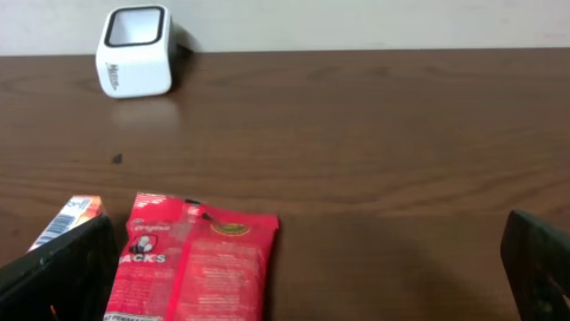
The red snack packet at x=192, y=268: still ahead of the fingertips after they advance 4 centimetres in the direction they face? Yes
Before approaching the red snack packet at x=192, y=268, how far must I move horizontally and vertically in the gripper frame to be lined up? 0.069 metres to the left, 0.116 metres down
